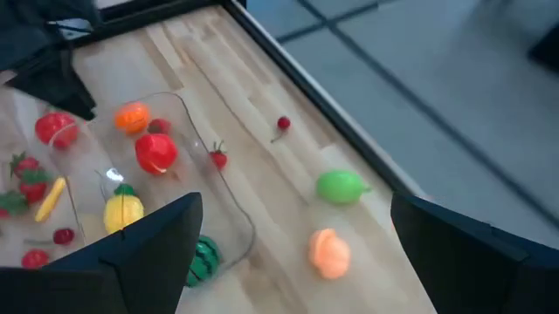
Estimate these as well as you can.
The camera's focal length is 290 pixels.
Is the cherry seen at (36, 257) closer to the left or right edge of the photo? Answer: left
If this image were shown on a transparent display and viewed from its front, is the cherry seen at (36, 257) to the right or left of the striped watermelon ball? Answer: left
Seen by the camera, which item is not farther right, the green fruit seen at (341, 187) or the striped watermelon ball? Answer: the striped watermelon ball
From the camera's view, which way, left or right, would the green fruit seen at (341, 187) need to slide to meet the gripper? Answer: left
